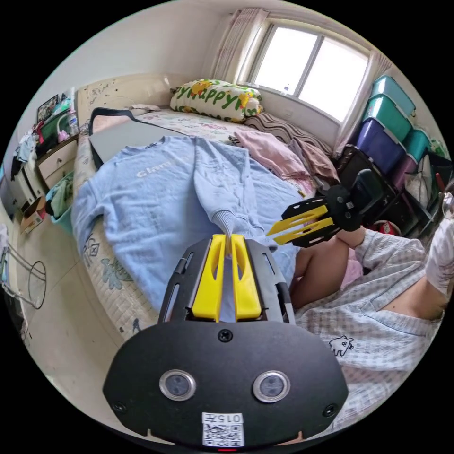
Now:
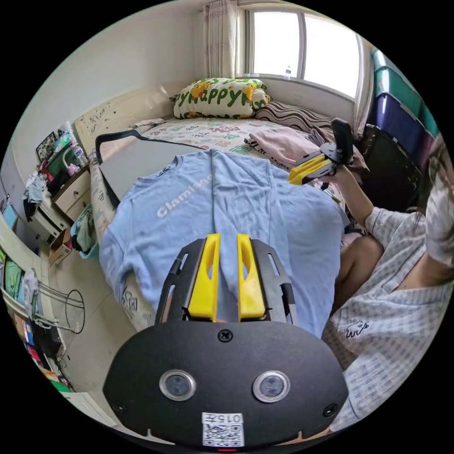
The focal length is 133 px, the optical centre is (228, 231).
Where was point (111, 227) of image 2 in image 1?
[91, 180]
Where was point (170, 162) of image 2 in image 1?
[157, 140]
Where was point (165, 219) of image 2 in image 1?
[143, 179]
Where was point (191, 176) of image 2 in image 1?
[174, 152]
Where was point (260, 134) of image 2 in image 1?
[244, 134]
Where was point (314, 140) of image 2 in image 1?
[292, 148]
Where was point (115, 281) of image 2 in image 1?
[82, 226]
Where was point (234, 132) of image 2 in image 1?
[221, 130]
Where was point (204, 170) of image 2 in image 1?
[186, 150]
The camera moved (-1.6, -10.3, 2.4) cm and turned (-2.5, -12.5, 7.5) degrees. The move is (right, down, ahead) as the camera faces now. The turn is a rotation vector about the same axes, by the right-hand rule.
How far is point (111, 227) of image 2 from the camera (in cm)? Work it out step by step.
In image 1: (91, 180)
Lens distortion: too large to triangulate
Estimated depth ≈ 30.7 cm
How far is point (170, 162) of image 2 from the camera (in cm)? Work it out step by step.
In image 1: (157, 140)
Lens distortion: too large to triangulate
Estimated depth ≈ 52.1 cm
